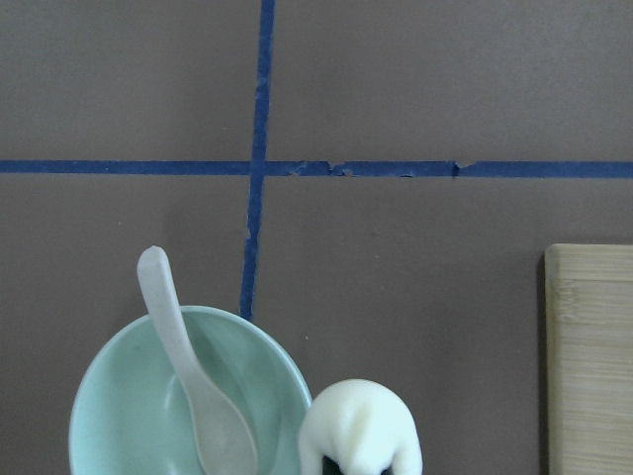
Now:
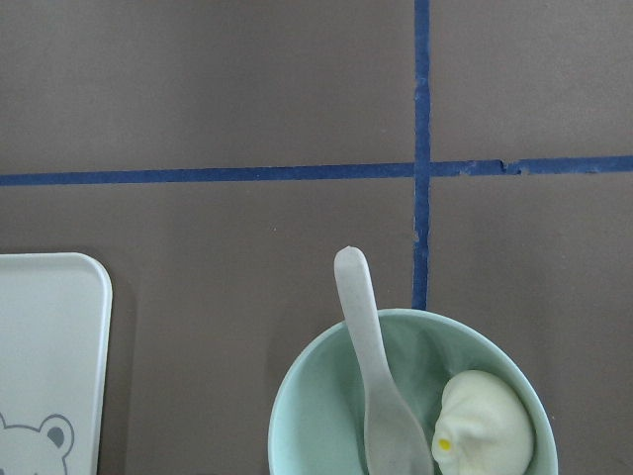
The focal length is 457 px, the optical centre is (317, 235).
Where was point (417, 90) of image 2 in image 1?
[258, 89]
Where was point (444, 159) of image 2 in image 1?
[278, 159]
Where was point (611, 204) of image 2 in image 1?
[421, 207]
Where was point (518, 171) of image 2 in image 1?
[343, 173]
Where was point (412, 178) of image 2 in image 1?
[248, 176]
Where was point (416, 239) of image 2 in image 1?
[248, 237]
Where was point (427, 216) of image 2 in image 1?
[259, 214]
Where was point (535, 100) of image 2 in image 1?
[363, 104]
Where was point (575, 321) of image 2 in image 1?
[381, 316]
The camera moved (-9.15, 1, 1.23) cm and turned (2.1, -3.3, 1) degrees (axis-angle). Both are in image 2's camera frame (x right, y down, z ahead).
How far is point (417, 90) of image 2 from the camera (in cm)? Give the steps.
Match in image 1: (258, 89)
Lens distortion: small
Corrected for the turn = (258, 89) rotated by (-2.1, 3.3, -1) degrees = (283, 109)
Disparity in x = 283 − 417 = -134 px
Pixels from centre = 283 − 317 = -34 px
Depth = (focal length × move right − pixels from centre × move ahead) / disparity = (457 × (-9.15) − (-34) × 1.23) / (-134) = (-4181.55 − (-41.82)) / (-134) = -4139.73 / (-134) = 30.9 cm
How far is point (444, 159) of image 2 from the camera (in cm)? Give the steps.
Match in image 1: (278, 159)
Lens distortion: small
Corrected for the turn = (278, 159) rotated by (-2.1, 3.3, -1) degrees = (303, 177)
Disparity in x = 303 − 444 = -141 px
Pixels from centre = 303 − 317 = -14 px
Depth = (focal length × move right − pixels from centre × move ahead) / disparity = (457 × (-9.15) − (-14) × 1.23) / (-141) = (-4181.55 − (-17.22)) / (-141) = -4164.33 / (-141) = 29.5 cm
